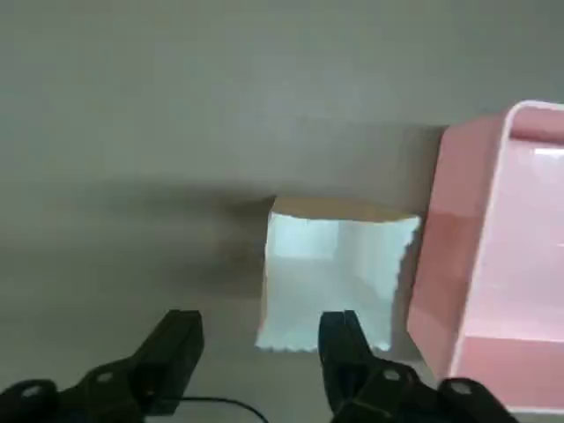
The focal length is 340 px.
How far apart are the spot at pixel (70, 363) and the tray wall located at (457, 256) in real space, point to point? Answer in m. 0.389
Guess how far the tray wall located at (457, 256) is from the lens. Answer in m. 0.278
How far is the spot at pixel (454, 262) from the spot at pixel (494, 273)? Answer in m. 0.118
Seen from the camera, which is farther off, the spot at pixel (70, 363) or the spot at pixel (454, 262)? spot at pixel (70, 363)
